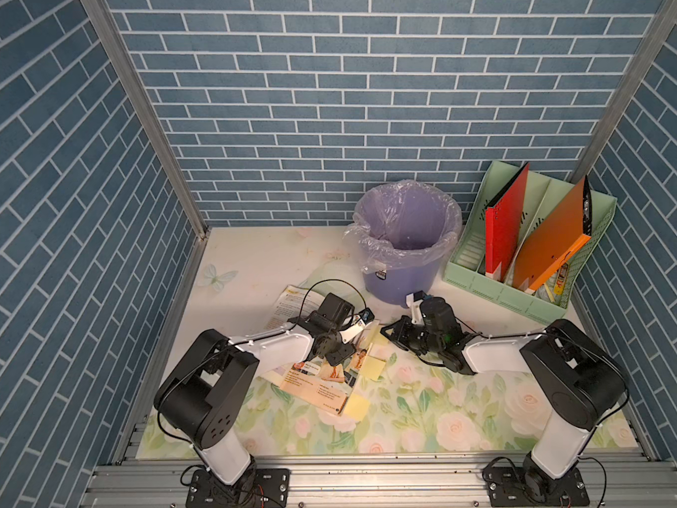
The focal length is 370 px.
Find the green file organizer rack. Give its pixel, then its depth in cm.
(524, 241), 114.9 cm
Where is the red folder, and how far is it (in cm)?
(505, 215), 90.4 cm
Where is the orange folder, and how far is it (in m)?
(567, 225), 0.798 m
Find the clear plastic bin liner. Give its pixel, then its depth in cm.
(397, 222), 102.3 cm
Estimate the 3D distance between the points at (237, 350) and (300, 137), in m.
0.683
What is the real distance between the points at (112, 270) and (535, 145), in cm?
113.1
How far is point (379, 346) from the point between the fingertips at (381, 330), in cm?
4.0
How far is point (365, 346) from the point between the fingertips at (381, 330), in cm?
6.0
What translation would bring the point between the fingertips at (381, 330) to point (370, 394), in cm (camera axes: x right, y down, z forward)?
-2.8, 14.5, -5.5
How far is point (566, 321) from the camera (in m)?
0.552
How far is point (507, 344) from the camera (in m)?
0.599
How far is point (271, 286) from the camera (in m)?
1.062
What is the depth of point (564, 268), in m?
1.113
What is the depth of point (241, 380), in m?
0.469
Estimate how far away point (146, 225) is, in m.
0.961
